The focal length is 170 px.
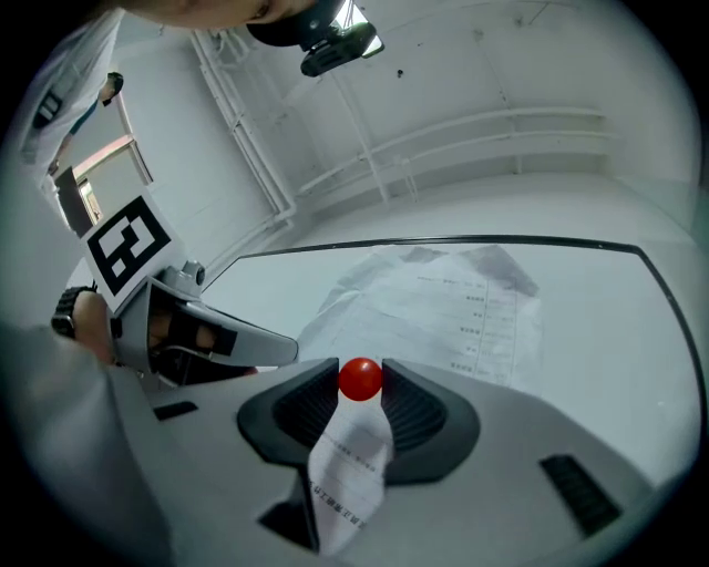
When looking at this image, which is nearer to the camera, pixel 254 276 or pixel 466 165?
pixel 254 276

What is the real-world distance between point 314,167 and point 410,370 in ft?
8.993

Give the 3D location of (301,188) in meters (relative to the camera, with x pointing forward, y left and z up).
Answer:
(1.688, 0.619, 1.058)

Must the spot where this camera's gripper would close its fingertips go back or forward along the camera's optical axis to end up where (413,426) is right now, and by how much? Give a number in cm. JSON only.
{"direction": "back", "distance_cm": 4.1}

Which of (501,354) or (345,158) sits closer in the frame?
(501,354)

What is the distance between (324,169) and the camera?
2.138 metres

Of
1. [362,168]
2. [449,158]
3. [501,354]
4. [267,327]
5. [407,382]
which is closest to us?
[407,382]

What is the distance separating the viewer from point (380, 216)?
1478 millimetres

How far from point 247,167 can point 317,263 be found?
224.5 centimetres

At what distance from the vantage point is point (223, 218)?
1440 millimetres

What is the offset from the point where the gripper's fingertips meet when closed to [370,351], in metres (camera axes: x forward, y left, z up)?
(0.038, -0.019, -0.009)

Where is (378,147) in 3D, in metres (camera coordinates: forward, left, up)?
(1.419, -0.217, 1.370)

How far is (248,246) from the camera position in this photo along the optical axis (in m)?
1.660

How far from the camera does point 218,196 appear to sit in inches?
54.31

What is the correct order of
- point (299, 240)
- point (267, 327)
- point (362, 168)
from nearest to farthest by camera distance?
point (267, 327), point (362, 168), point (299, 240)

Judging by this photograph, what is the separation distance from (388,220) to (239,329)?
1.354 meters

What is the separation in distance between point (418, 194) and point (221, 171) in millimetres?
2194

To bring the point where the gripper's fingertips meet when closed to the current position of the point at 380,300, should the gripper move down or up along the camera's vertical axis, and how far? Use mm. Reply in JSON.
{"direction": "up", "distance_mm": 33}

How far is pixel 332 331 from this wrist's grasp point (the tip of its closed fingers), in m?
0.074

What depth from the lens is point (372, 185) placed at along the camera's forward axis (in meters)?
1.694

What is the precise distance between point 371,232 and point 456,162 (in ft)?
3.472

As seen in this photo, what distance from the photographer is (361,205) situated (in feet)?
6.918

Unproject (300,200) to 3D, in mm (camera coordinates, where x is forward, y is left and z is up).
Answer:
(2152, 790, 1152)

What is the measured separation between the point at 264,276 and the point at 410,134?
5.778 ft

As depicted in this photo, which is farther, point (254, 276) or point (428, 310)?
point (254, 276)

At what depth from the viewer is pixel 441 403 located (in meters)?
0.057

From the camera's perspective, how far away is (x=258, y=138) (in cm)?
139.9
